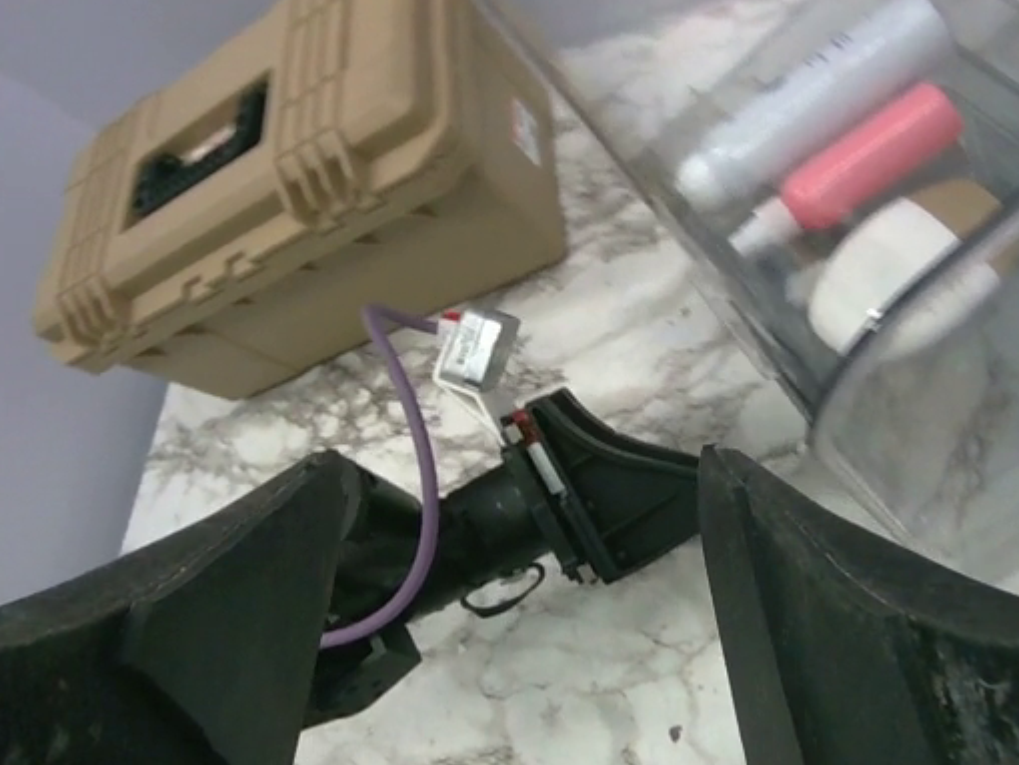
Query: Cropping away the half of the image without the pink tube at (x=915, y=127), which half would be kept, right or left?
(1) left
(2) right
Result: (2)
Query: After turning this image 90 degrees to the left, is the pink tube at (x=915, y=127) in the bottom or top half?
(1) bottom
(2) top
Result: (2)
